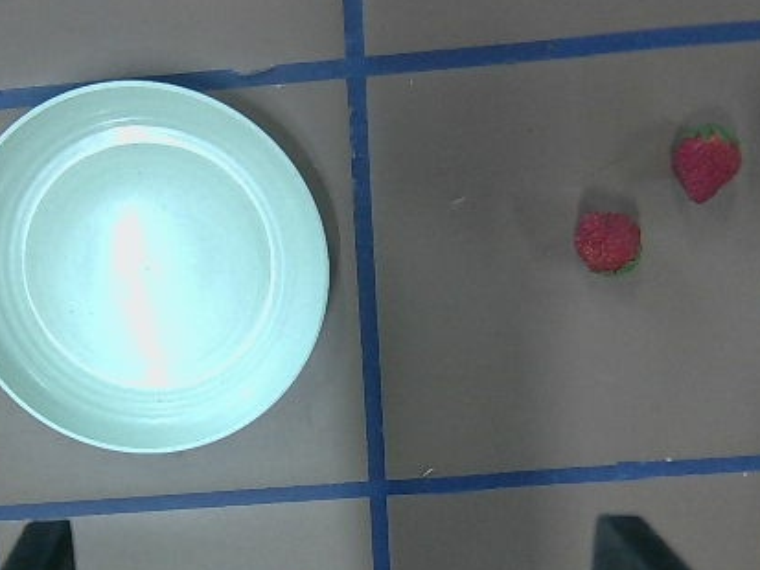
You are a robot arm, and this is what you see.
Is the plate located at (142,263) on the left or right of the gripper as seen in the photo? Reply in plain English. To grasp the plate located at (142,263), the jaws have to slide left.
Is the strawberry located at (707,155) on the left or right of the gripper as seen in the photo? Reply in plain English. To grasp the strawberry located at (707,155), the jaws have to slide right.
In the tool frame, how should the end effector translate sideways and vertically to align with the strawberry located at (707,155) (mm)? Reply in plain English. The sideways and vertical offset from the gripper's axis to the strawberry located at (707,155) is 196 mm right and 66 mm up.
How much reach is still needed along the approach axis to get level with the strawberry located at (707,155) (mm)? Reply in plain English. To be level with the strawberry located at (707,155), the gripper must still advance 286 mm.
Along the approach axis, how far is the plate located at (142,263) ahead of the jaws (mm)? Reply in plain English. Counting only the direction the gripper points, the plate located at (142,263) is ahead of the jaw tips by 312 mm.
